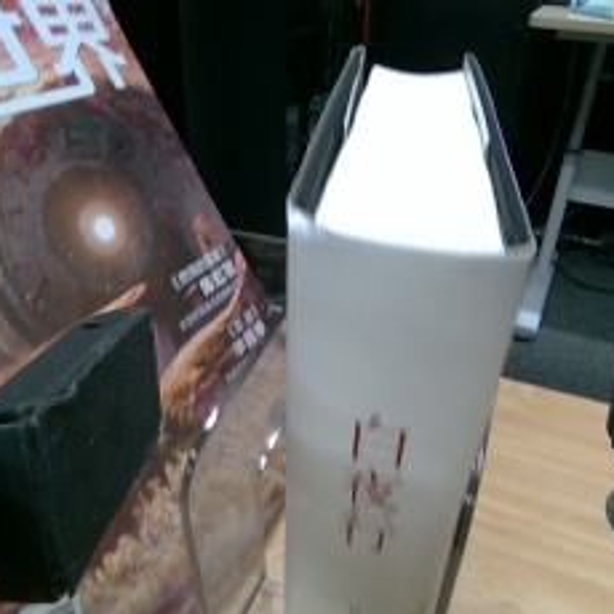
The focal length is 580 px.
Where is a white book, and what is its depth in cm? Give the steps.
Position in the image: (401, 401)
Endpoints: (286, 342), (510, 344)
Size in the image = √((510 − 286)² + (344 − 342)²) = 224 px
True size ≈ 3.9 cm
Depth = focal length × true size ÷ size in the image = 580 × 3.9 ÷ 224 = 10.1 cm
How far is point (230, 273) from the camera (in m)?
0.280
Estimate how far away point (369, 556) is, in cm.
12.1
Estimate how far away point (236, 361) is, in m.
0.276
